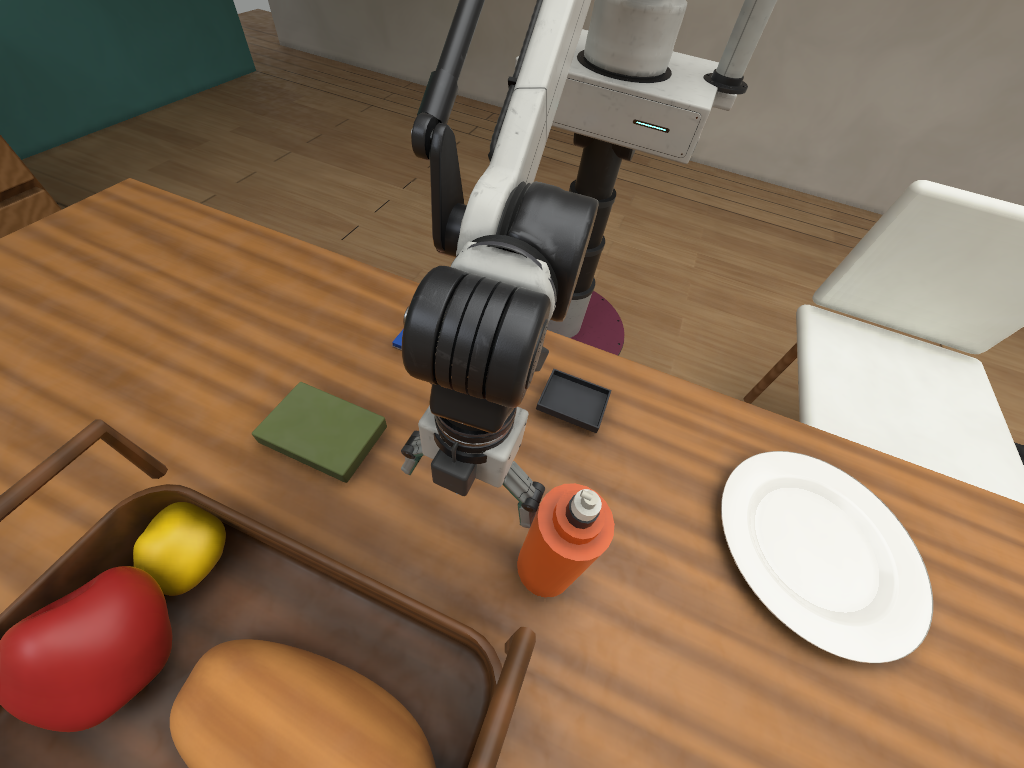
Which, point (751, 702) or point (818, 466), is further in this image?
point (818, 466)

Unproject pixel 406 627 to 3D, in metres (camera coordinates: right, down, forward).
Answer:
(-0.112, 0.259, 0.443)

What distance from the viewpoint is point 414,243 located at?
205.9 centimetres

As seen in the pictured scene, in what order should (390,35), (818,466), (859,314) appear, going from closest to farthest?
(818,466)
(859,314)
(390,35)

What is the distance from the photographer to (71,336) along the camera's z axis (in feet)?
2.069

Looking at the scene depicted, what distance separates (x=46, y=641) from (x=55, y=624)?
0.012 meters

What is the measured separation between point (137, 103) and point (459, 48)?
348.8cm

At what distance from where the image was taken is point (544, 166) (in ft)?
8.751

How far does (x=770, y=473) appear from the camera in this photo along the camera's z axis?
23.32 inches

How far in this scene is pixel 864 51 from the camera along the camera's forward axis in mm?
2245

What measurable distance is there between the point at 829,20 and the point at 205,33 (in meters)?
3.731

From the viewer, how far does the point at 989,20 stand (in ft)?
6.617

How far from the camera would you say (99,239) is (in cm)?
76.3

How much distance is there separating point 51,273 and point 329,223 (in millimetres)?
1522

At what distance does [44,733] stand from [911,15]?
3.681 metres

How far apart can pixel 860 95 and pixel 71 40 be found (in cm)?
427.6

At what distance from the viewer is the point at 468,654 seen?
1.424ft

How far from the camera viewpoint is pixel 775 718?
0.435 m

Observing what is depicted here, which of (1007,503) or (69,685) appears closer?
(69,685)

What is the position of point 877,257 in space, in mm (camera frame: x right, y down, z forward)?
(1020, -353, 1162)

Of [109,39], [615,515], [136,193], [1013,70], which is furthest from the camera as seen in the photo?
[109,39]

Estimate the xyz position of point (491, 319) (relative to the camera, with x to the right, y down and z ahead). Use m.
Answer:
(-0.011, -0.035, 0.225)

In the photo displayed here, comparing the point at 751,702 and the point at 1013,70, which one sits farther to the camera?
the point at 1013,70
